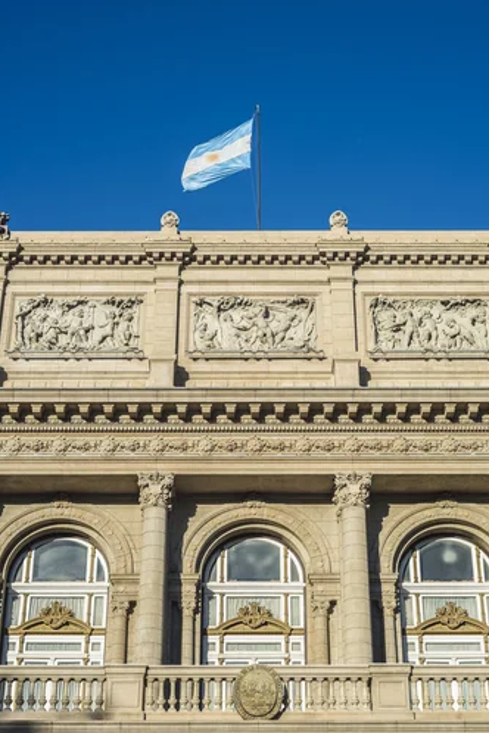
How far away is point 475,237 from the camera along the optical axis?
33815 millimetres

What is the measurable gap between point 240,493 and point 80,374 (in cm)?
518

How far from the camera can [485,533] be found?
3017 cm

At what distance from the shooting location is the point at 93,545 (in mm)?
30266

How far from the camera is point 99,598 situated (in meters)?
29.6

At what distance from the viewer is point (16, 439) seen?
97.9 feet

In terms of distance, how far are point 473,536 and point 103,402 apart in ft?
31.0

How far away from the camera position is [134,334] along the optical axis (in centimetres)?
3252

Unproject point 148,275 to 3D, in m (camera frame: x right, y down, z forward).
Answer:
(-2.55, -2.40, 33.33)

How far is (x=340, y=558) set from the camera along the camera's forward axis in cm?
2892

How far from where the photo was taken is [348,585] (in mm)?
28114

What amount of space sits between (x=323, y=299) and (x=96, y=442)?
24.0 feet

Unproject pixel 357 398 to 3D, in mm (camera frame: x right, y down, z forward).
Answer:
(2662, 748, 29637)

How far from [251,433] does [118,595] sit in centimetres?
489

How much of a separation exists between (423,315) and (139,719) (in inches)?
542

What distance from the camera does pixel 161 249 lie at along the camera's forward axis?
33.1 meters

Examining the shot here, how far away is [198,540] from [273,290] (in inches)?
284

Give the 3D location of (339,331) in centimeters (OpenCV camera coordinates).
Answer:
(243, -89, 3212)
